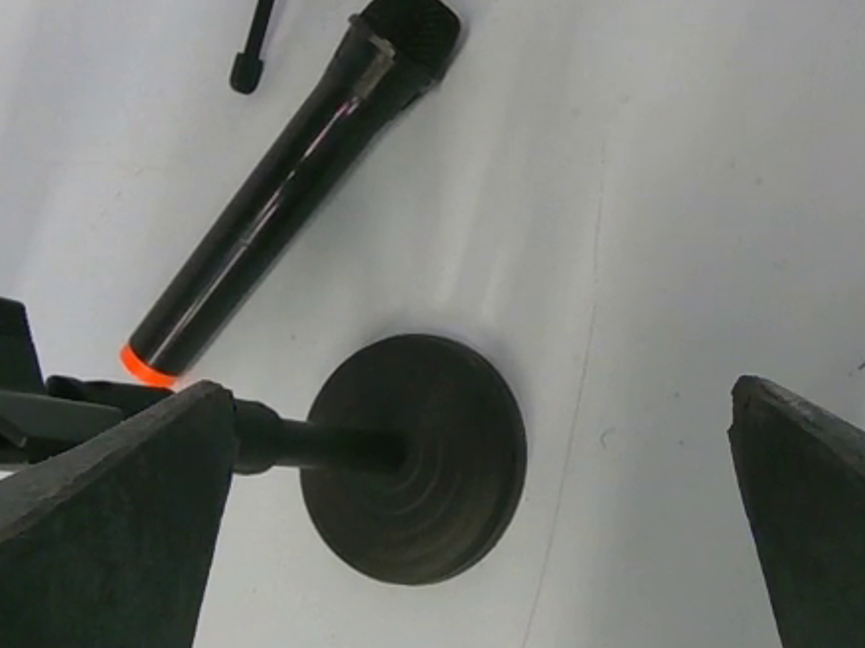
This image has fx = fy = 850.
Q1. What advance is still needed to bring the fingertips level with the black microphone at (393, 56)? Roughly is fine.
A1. In the gripper's forward direction, the gap from the tips to the black microphone at (393, 56) measures 25 centimetres.

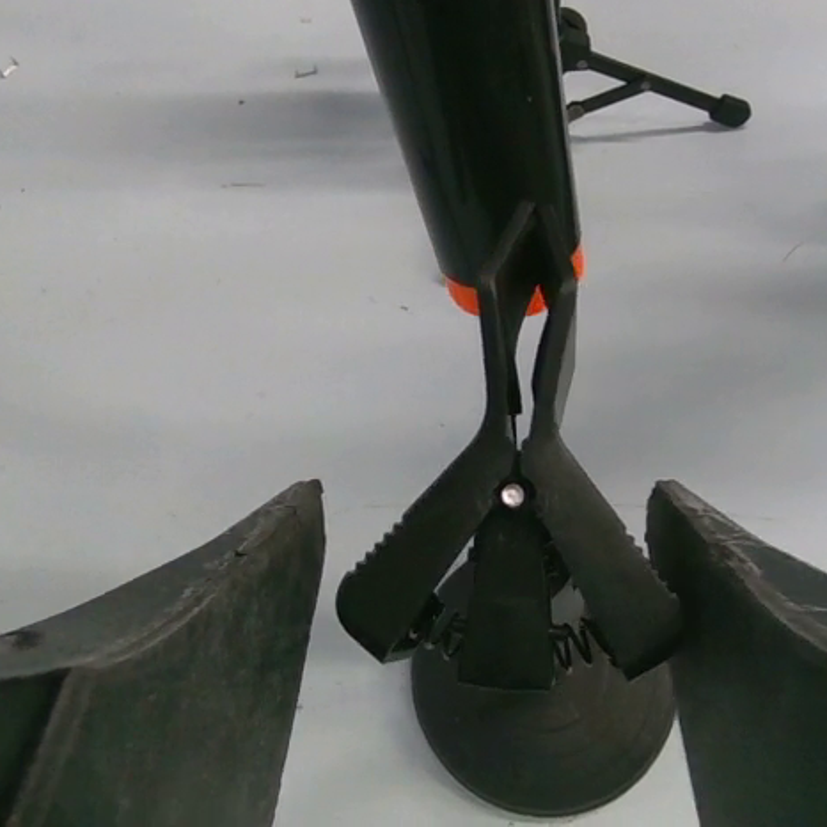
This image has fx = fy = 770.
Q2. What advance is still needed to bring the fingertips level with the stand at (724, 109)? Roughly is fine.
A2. In the gripper's forward direction, the gap from the tips to the stand at (724, 109) measures 32 centimetres.

